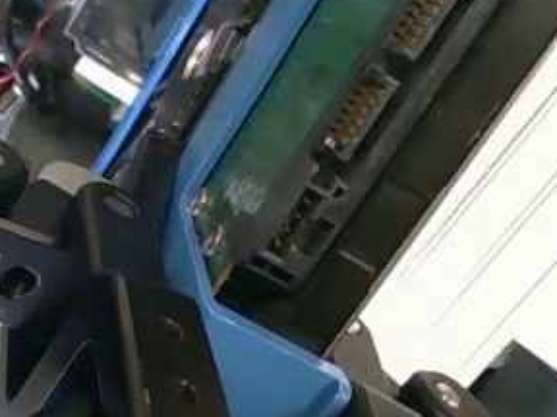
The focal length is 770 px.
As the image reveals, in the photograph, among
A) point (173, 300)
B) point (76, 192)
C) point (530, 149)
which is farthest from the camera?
point (530, 149)

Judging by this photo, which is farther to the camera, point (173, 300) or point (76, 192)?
point (76, 192)

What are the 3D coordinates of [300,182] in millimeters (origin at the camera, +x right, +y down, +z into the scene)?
(3, -4, 120)

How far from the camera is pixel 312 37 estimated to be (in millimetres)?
133

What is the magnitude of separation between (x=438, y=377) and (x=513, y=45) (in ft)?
0.179

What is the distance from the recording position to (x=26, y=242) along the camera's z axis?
4.17 inches

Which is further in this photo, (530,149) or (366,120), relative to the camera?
(530,149)

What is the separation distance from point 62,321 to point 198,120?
0.060 m

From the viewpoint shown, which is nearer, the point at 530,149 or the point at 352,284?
the point at 352,284

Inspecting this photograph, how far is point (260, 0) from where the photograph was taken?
0.164 metres

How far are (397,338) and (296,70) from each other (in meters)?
0.463

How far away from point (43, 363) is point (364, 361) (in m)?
0.053

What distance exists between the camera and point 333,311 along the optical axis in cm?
12.3

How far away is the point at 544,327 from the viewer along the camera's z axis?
2.332 ft

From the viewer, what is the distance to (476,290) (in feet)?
1.885

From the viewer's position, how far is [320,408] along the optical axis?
11.5 centimetres

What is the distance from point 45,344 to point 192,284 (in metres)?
0.024

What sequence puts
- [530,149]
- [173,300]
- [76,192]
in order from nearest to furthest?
[173,300] < [76,192] < [530,149]

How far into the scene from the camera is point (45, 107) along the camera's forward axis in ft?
1.242

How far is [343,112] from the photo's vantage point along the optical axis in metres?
0.120

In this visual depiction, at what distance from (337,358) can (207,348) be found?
0.122 ft

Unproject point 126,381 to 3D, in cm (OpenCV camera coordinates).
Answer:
(-1.6, 1.9, 8.1)

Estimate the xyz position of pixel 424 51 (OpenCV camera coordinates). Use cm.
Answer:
(2.1, -2.3, 11.7)
